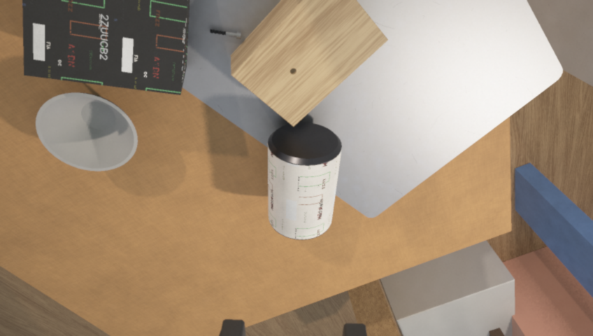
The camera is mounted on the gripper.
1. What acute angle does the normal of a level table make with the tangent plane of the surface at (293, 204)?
66°
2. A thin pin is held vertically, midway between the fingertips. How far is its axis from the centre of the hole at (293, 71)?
3.9 centimeters
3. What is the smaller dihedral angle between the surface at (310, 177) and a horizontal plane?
1°
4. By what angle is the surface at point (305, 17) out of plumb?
90°
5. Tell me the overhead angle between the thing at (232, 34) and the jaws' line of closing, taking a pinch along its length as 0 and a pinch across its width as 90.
10°
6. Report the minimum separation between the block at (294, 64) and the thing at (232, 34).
0.4 centimeters
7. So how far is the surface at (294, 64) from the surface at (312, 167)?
9.4 centimeters
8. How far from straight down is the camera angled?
39°
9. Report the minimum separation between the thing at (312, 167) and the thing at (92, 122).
12.1 centimeters
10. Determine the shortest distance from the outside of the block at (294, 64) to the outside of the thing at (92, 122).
10.1 centimeters
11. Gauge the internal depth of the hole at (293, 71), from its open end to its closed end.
0.5 centimeters
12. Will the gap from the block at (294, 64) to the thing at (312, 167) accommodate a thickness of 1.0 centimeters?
yes
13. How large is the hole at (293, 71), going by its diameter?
0.6 centimeters
